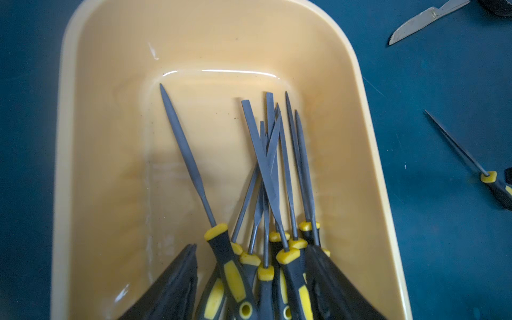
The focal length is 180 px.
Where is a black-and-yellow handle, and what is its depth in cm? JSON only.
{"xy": [240, 302], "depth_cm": 11.5}
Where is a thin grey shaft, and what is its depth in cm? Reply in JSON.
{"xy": [185, 150], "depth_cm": 14.1}
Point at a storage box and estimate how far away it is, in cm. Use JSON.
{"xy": [224, 51], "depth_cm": 14.9}
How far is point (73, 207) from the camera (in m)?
0.079
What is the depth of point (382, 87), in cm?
21.7
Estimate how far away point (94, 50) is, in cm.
9.4
